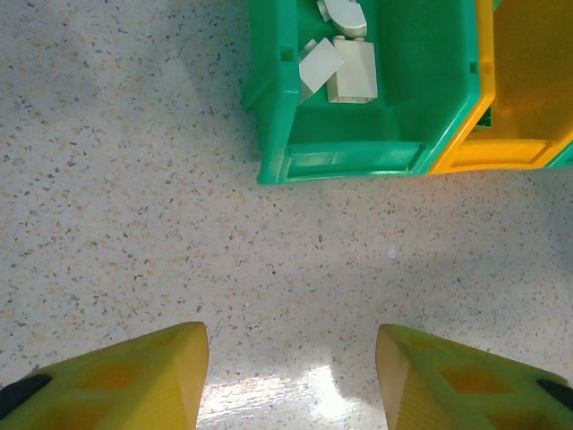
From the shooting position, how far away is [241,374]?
0.231 meters

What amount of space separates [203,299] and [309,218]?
0.090 meters

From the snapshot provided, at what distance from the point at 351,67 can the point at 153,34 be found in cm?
12.8

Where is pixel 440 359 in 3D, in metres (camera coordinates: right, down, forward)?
(0.031, 0.029, 0.069)

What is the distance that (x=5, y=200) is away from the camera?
18.5cm

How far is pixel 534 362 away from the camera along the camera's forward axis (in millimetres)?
330

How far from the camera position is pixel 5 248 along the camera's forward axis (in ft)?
0.608

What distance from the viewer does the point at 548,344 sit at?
1.103 feet

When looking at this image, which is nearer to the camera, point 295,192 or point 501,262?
point 295,192

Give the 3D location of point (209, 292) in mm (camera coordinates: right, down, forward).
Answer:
(-49, 50, 223)

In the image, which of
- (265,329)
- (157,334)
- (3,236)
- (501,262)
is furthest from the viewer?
(501,262)

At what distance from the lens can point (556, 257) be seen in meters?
0.339

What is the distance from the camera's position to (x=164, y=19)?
0.696 ft

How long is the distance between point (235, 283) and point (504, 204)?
0.253 metres

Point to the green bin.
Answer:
(358, 161)

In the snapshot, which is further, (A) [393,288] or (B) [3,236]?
(A) [393,288]

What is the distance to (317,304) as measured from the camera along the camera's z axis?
25.0 centimetres

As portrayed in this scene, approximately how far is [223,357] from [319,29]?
23.2 cm
